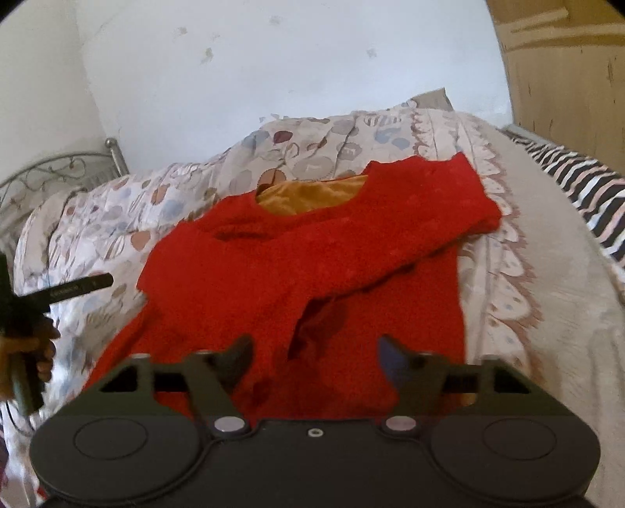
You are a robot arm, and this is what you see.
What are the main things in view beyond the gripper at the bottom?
A red garment, a patterned bedspread, a bed, a wall and a hand holding a dark device
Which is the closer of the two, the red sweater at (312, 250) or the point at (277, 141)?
The red sweater at (312, 250).
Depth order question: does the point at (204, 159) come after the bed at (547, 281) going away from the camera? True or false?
True.
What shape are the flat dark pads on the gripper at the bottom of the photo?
Round
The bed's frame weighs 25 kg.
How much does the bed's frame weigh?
25 kg
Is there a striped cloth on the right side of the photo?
Yes
